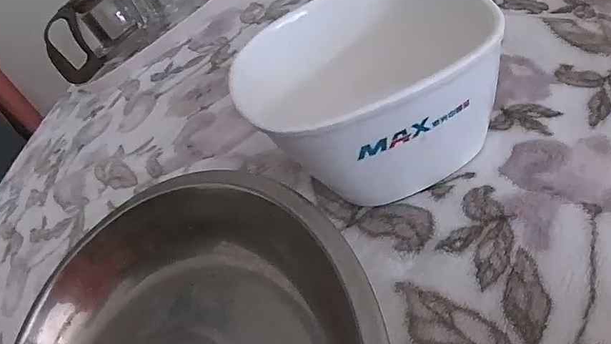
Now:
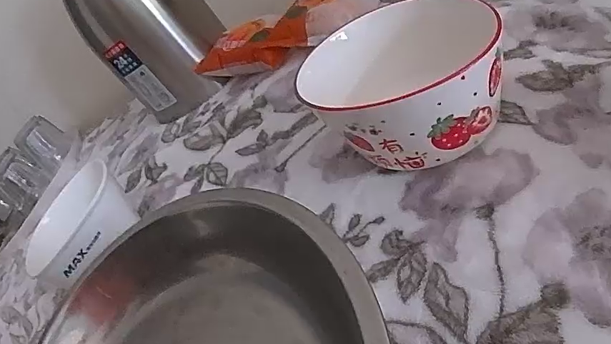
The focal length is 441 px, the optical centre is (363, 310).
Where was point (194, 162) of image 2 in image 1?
[570, 61]
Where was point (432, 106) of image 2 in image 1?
out of view
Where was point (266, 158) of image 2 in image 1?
out of view
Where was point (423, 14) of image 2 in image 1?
out of view
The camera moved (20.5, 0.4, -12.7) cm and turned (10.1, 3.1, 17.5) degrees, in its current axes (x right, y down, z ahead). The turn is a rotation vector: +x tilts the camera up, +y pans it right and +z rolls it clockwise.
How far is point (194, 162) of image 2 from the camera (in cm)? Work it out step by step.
Match in image 1: (570, 61)
Lens distortion: too large to triangulate
Depth ≈ 34.4 cm
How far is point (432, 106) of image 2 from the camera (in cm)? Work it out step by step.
Match in image 1: out of view, so can't triangulate
Depth ≈ 17.7 cm
